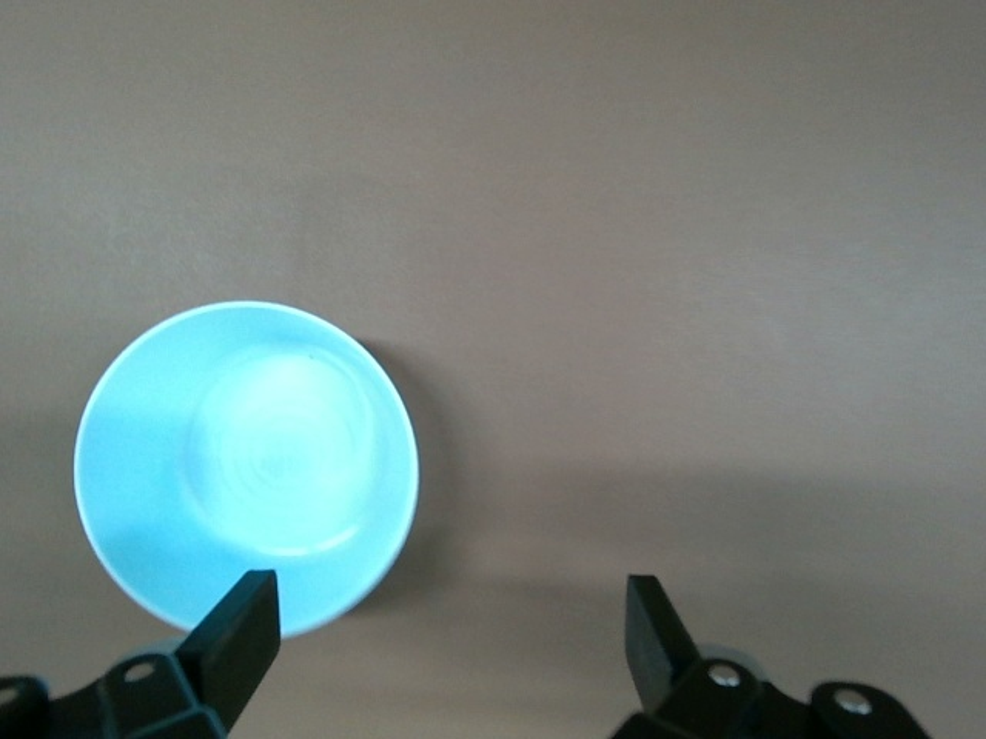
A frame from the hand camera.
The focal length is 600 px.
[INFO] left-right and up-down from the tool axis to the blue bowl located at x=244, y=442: left by 93 millimetres, up by 21 millimetres
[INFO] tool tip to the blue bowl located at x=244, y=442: 129 millimetres
